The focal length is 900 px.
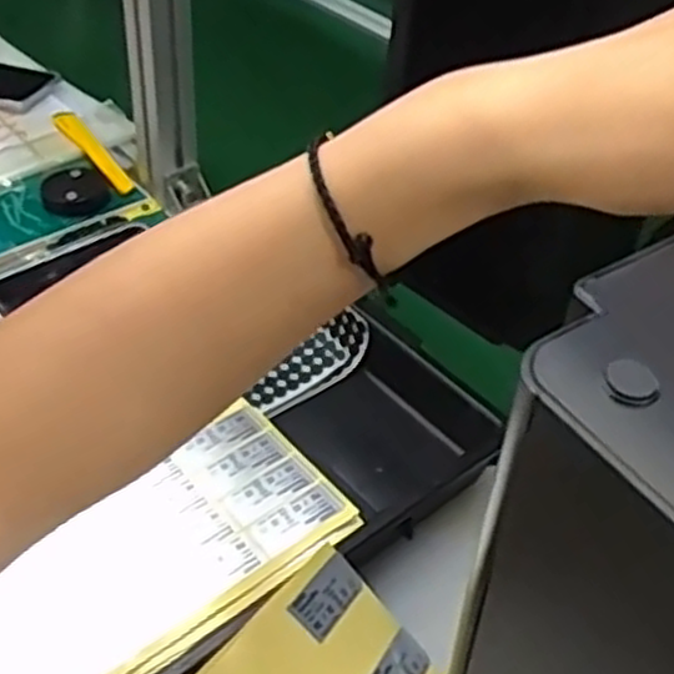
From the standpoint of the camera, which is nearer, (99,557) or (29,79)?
(99,557)

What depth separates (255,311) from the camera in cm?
28.2

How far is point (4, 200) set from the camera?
83.2 cm

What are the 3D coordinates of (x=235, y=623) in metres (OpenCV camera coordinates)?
(-0.053, 0.148, 0.472)

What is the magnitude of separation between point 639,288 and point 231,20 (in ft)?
3.898

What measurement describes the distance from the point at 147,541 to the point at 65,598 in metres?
0.054

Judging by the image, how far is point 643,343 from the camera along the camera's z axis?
0.197 m

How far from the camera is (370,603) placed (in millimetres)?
493

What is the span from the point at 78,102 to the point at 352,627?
673 mm

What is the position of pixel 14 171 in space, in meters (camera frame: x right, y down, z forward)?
(-0.307, -0.158, 0.853)

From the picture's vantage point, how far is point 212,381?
0.299 meters

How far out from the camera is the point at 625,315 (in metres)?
0.199

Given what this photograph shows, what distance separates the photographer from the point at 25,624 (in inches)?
19.35

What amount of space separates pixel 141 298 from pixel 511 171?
0.122 metres

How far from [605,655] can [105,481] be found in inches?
12.18

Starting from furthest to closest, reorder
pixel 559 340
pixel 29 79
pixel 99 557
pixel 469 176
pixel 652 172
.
pixel 29 79
pixel 99 557
pixel 469 176
pixel 652 172
pixel 559 340

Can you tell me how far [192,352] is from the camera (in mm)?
290

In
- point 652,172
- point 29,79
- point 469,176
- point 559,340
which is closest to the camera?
point 559,340

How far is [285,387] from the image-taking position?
644mm

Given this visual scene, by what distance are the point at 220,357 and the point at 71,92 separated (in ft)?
2.485

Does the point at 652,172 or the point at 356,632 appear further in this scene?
the point at 356,632

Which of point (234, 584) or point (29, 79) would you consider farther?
point (29, 79)

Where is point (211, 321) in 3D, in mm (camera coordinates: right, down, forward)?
(-40, -5, 285)
